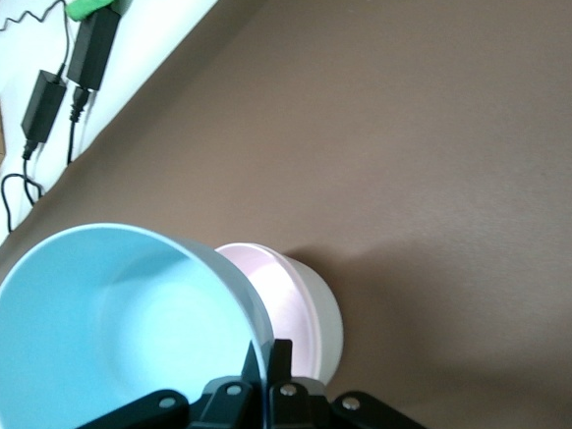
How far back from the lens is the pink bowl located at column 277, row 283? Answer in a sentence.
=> The depth is 10.6 in.
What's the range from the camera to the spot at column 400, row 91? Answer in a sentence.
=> The depth is 9.6 in.
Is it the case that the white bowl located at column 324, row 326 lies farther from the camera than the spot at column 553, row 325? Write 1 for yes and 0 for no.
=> 1
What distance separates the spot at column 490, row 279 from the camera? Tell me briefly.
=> 7.8 in or so.
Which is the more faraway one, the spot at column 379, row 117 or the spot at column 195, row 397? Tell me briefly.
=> The spot at column 379, row 117.
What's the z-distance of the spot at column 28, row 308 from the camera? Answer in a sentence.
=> The depth is 5.8 in.
